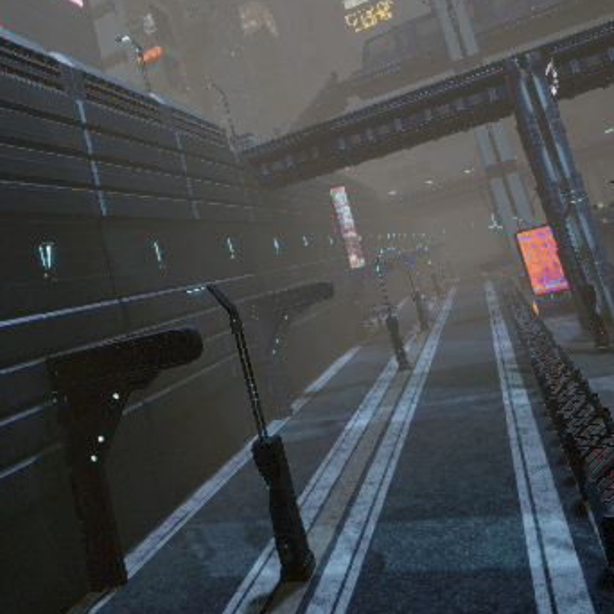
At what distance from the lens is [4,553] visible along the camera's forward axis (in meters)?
10.8

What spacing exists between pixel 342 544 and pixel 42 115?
484 inches

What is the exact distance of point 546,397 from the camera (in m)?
16.0

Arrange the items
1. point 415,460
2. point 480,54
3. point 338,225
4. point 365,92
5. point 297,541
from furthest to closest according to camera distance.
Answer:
point 365,92 → point 480,54 → point 338,225 → point 415,460 → point 297,541

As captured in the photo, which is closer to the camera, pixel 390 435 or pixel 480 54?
pixel 390 435

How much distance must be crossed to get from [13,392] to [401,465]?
992 centimetres

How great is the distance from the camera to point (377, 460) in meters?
17.1

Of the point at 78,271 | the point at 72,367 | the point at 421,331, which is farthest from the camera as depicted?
the point at 421,331

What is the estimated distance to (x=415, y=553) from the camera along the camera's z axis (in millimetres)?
11747

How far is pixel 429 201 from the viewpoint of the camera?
7507 centimetres

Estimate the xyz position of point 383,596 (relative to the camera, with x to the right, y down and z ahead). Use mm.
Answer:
(1120, 4611, 10563)

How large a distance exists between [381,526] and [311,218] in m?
26.5

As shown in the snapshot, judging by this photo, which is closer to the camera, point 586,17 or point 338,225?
point 338,225

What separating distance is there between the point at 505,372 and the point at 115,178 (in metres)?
16.2

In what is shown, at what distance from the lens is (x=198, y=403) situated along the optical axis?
19.0m

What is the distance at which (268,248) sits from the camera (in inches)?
1133

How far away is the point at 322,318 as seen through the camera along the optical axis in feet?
113

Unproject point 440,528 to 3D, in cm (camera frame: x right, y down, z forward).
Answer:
(245, 415, 1252)

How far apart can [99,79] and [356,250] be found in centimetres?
3463

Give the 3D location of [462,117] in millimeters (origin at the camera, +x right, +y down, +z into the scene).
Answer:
(6722, -8492, 25742)

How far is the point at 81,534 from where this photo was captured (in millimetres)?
12461

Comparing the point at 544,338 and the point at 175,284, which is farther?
the point at 544,338

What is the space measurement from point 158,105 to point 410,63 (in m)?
34.2
